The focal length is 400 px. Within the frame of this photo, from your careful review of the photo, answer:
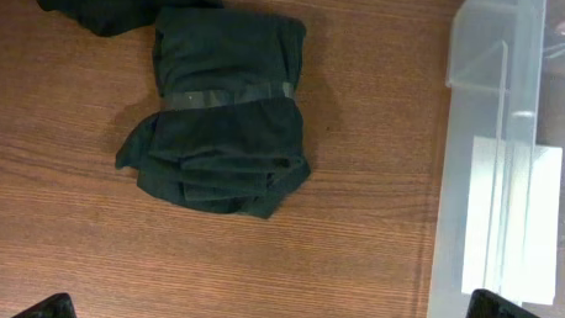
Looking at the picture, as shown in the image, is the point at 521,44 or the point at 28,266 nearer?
the point at 521,44

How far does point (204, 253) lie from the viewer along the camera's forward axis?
31.4 centimetres

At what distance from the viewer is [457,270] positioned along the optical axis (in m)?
0.286

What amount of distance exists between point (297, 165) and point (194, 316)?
14.4 cm

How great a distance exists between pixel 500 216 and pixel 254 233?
0.181m

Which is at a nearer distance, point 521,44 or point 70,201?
point 521,44

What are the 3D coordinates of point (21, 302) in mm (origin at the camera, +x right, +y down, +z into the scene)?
(-206, 113, 305)

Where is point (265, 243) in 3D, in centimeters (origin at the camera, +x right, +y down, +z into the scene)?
(-1.3, 6.7, 31.7)

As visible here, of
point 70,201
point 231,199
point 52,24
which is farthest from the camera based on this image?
point 52,24

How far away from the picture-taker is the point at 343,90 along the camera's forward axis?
1.107 ft

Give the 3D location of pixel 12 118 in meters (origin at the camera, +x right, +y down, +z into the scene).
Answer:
(-0.224, -0.033, 0.328)

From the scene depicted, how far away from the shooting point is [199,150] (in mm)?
285

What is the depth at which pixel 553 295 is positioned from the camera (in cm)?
31.2

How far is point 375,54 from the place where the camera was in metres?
0.343

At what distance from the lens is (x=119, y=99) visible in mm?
332

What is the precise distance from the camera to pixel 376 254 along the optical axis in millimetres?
317

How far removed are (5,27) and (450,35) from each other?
1.252ft

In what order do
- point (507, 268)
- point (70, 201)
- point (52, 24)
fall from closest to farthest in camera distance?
1. point (507, 268)
2. point (70, 201)
3. point (52, 24)

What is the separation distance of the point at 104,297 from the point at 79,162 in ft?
0.364

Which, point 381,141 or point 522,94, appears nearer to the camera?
point 522,94

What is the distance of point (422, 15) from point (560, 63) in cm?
12.2

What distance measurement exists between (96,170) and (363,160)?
217 mm

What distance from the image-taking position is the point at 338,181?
0.325m
